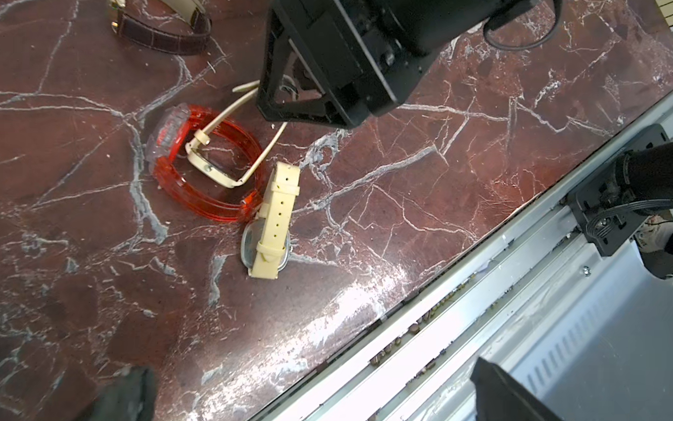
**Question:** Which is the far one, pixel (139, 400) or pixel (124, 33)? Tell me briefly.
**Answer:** My answer is pixel (124, 33).

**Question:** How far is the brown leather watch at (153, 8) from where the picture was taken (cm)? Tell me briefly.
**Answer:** The depth is 22.6 cm.

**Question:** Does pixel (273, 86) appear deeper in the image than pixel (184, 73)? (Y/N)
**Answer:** N

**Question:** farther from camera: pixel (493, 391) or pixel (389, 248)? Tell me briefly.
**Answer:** The more distant is pixel (389, 248).

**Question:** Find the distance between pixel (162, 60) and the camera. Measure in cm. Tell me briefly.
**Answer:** Roughly 22.4 cm from the viewpoint.

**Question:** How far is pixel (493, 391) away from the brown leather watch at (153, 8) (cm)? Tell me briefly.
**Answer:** roughly 28.6 cm

